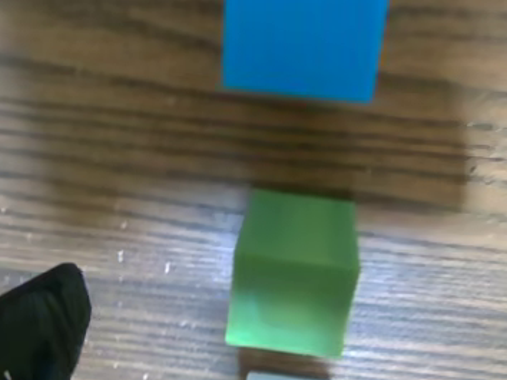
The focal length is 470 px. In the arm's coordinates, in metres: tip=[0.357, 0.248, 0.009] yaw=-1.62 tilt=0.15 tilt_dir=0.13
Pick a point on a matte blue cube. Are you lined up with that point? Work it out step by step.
Matte blue cube: at (307, 13)
Where the gripper would land: (306, 289)
Offset right in the image ≈ -0.001 m
Offset up in the image ≈ 0.057 m
Image right, in the arm's axes = (cos(yaw), sin(yaw)) = (cos(-1.62), sin(-1.62)) = (-0.049, -0.999)
Image up, in the arm's axes = (-sin(yaw), cos(yaw)) = (0.999, -0.049)
Move = offset right · image right + offset up · image up = -0.001 · (-0.049, -0.999) + 0.057 · (0.999, -0.049) = (0.057, -0.002) m
New position = tip + move = (0.357, 0.248) + (0.057, -0.002) = (0.414, 0.246) m
Length of the move = √(0.057² + (-0.002)²) = 0.057 m
Lined up (within 0.02 m)? 0.057 ≥ 0.02, so no
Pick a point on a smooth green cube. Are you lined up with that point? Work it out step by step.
Smooth green cube: at (295, 273)
Where the gripper would land: (306, 289)
Offset right in the image ≈ -0.002 m
Offset up in the image ≈ 0.005 m
Image right, in the arm's axes = (cos(yaw), sin(yaw)) = (cos(-1.62), sin(-1.62)) = (-0.049, -0.999)
Image up, in the arm's axes = (-sin(yaw), cos(yaw)) = (0.999, -0.049)
Move = offset right · image right + offset up · image up = -0.002 · (-0.049, -0.999) + 0.005 · (0.999, -0.049) = (0.005, 0.002) m
New position = tip + move = (0.357, 0.248) + (0.005, 0.002) = (0.362, 0.250) m
Length of the move = √(0.005² + 0.002²) = 0.005 m
Lined up (within 0.02 m)? 0.005 < 0.02, so yes
